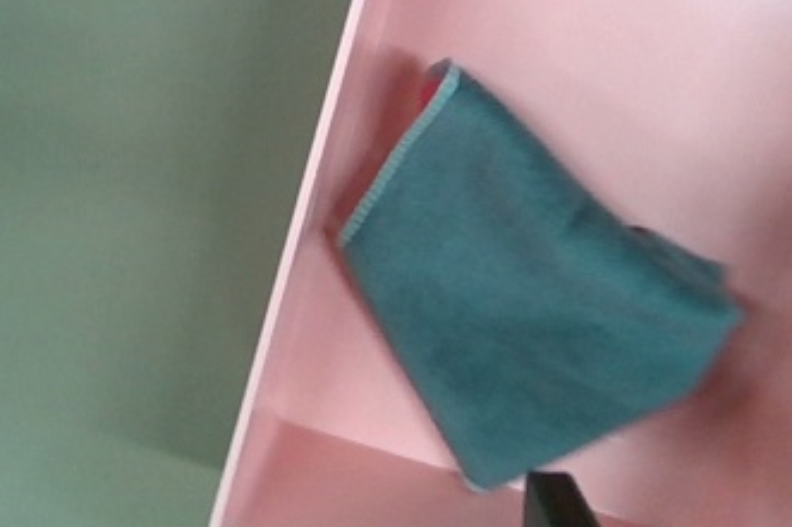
[request] Is a rightward sweep from the image centre the one that risks meeting the grey cloth located at (541, 319)?
1: yes
2: no
[reply] 1
[request] If arms enter from the left and right edges of the photo and the nearer arm always does the grasp, should the right arm take the grey cloth located at (541, 319)?
1: no
2: yes
[reply] 2
